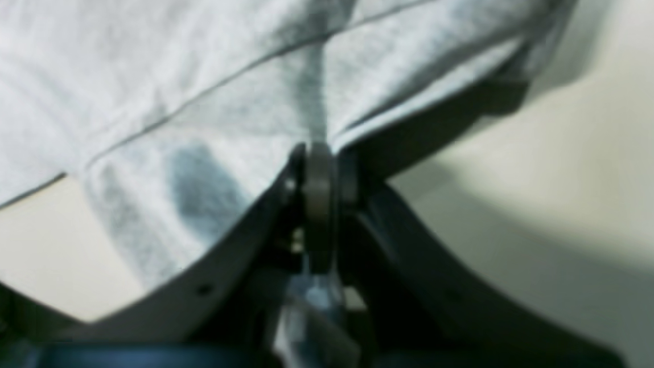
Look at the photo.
Question: What's the distance to pixel 440,159 from the camera position? Tell me briefly.
Answer: Depth: 0.095 meters.

Question: Give the depth of pixel 591,195 relative to the camera. Tell me briefly.
Answer: The depth is 0.082 meters.

Question: which is deeper pixel 89,97 or pixel 558,99
Tell me briefly.
Answer: Pixel 89,97 is more distant.

Question: Depth reading at pixel 288,61? Tell me briefly.
Answer: Close to 0.110 meters.

Question: Which one is closer to the lens, pixel 87,245 or pixel 578,225, in this image? Tell me briefly.
Answer: It looks like pixel 578,225 is nearer.

Question: Work out how far pixel 558,99 is from pixel 89,97. Tell me briefly.
Answer: Roughly 0.205 meters in a straight line.

